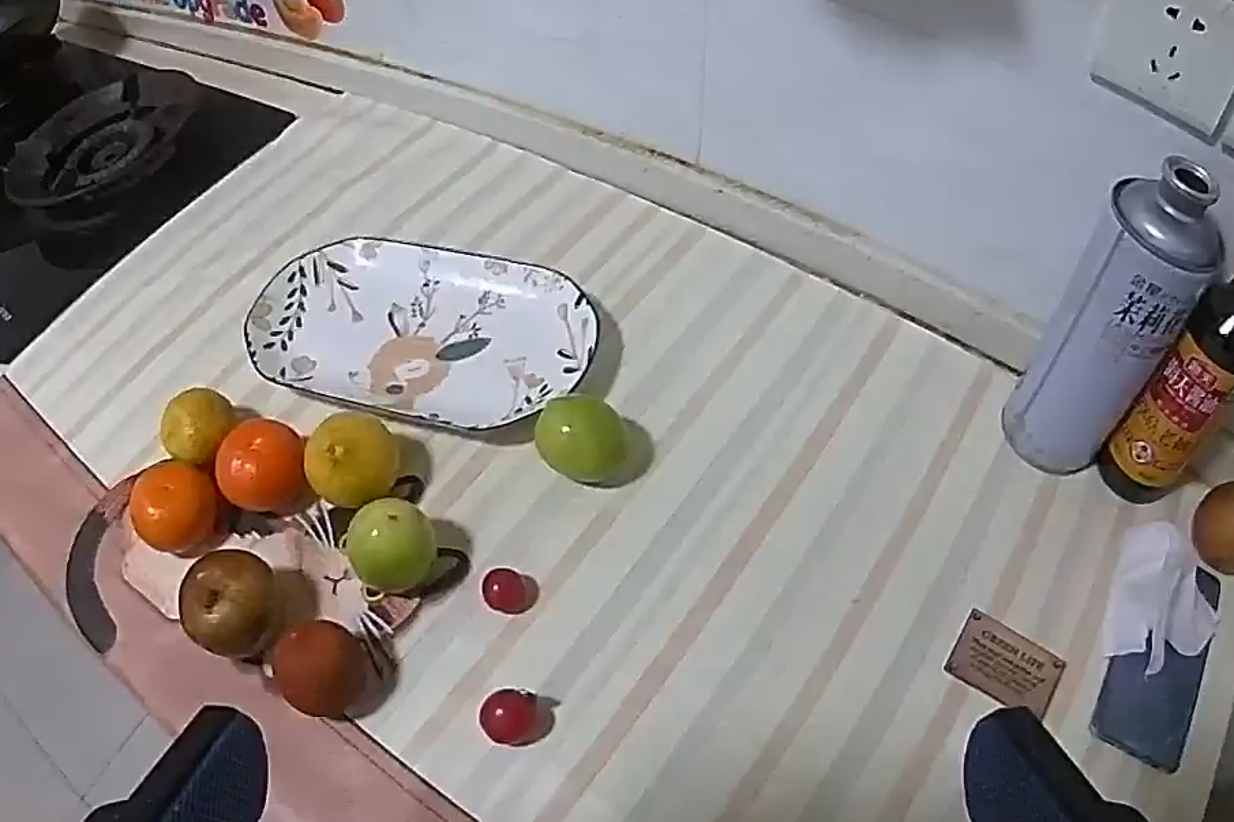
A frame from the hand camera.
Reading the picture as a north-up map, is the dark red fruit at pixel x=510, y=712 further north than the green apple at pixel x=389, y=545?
no

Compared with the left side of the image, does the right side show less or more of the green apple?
less

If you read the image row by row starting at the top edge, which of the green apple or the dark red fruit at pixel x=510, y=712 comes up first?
the green apple

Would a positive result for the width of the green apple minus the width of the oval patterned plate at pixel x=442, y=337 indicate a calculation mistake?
yes

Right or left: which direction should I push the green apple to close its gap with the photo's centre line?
right

